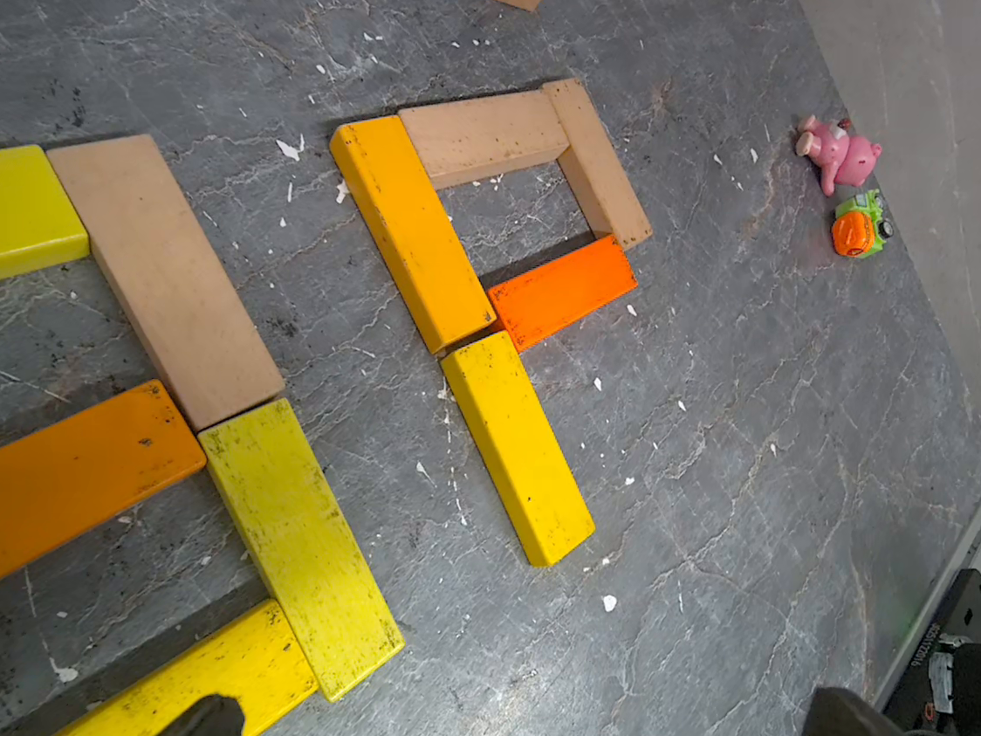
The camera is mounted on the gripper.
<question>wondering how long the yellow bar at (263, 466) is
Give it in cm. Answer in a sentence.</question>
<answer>Physically, the yellow bar at (263, 466) is about 8.8cm in length.</answer>
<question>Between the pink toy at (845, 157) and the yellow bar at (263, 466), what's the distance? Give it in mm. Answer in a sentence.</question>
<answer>The vector from the pink toy at (845, 157) to the yellow bar at (263, 466) has a length of 472mm.</answer>
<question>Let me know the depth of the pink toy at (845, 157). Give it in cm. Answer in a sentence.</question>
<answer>Along the camera's viewing axis, the pink toy at (845, 157) is 45.6cm out.</answer>
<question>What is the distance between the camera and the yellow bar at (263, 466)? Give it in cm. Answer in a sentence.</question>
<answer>The yellow bar at (263, 466) lies at roughly 18.6cm from the camera.</answer>
